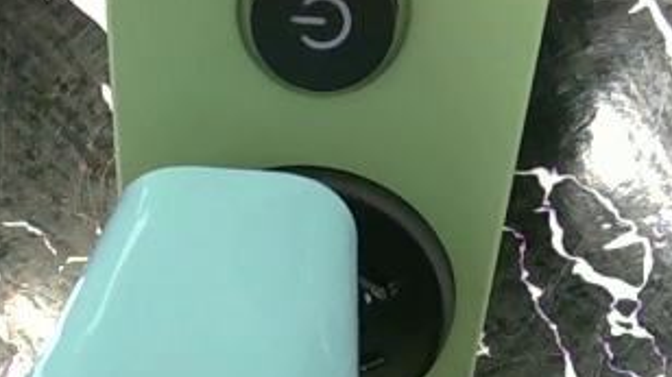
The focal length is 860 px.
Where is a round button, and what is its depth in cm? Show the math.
Position in the image: (324, 5)
Edges: (249, 14), (398, 14)
Apparent span = 398 − 249 = 149 px
Physical span ≈ 1.5 cm
Depth = focal length × physical span / apparent span = 860 × 1.5 / 149 = 8.7 cm
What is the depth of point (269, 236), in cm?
8.5
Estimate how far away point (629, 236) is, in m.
0.13
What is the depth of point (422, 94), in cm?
9.3
